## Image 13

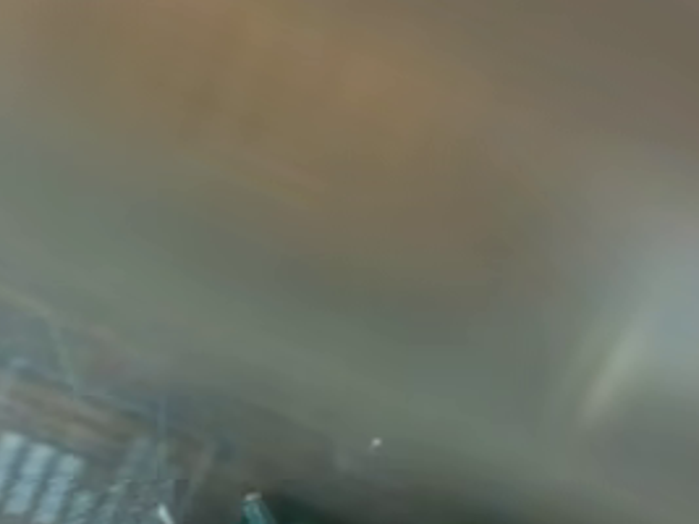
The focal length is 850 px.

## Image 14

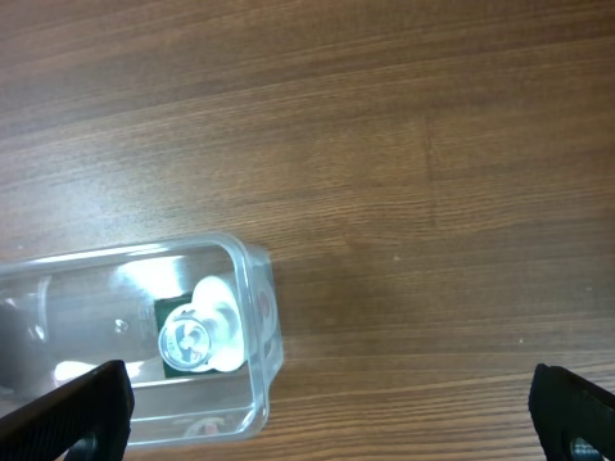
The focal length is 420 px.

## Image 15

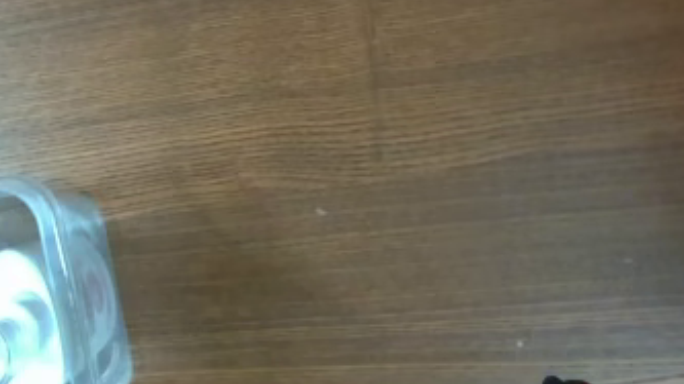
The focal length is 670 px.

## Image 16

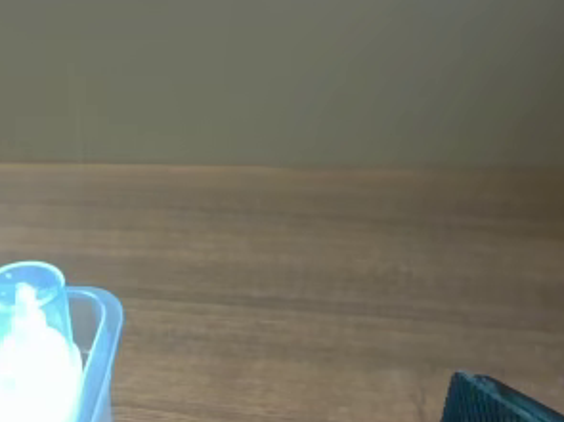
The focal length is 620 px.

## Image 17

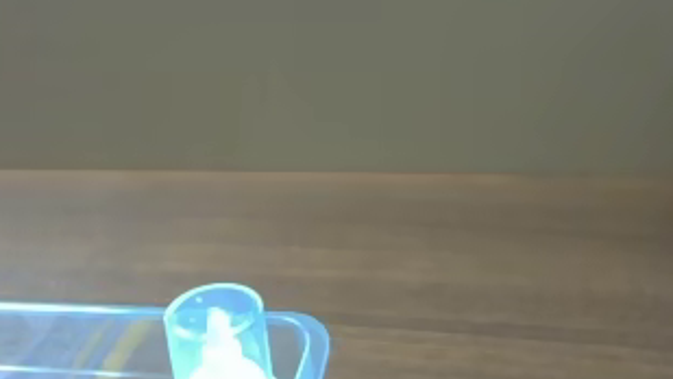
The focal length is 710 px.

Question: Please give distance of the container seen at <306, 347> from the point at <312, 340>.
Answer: 0.4 cm.

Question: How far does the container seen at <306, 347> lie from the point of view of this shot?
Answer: 26.7 cm.

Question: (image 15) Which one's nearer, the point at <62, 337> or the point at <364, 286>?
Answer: The point at <62, 337>.

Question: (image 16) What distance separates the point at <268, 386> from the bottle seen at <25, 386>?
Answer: 18.6 cm.

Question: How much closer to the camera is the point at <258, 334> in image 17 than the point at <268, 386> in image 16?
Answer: 14.7 cm.

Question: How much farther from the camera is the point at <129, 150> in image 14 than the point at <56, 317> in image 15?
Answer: 14.0 cm.

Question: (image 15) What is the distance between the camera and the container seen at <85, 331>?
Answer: 25.4 cm.

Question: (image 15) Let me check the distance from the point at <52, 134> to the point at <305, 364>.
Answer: 18.3 cm.

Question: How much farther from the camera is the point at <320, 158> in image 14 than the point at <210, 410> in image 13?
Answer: 23.8 cm.

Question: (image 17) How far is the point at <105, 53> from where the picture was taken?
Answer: 65.4 cm.

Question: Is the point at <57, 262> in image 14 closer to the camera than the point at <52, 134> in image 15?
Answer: No.

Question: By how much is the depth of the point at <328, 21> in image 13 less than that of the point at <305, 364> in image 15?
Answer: 24.6 cm.

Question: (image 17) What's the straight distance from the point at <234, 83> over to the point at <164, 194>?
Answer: 12.0 cm.

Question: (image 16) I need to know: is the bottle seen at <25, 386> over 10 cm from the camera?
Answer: Yes.

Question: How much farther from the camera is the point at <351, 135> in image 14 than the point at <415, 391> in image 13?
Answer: 22.5 cm.

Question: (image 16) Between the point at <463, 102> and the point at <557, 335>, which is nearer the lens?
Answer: The point at <557, 335>.

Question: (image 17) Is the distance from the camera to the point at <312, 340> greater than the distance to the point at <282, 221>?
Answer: No.

